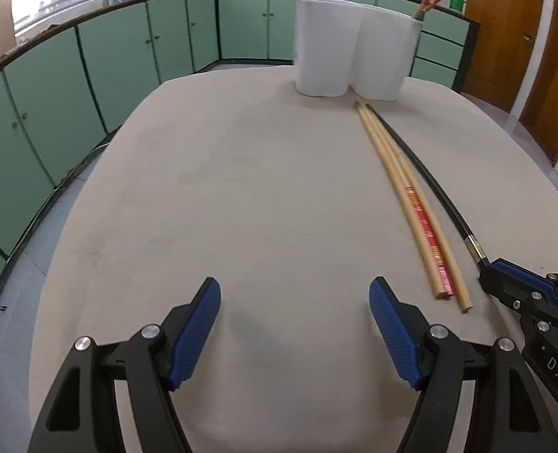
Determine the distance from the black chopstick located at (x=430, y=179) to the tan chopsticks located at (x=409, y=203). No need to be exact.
roughly 4 centimetres
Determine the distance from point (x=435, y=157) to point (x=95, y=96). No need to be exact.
roughly 145 centimetres
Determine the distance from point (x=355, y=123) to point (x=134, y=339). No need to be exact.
roughly 25 centimetres
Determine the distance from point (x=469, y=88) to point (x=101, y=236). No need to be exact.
roughly 299 centimetres
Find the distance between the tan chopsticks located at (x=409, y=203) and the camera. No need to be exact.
The tan chopsticks located at (x=409, y=203) sits about 16 centimetres away.
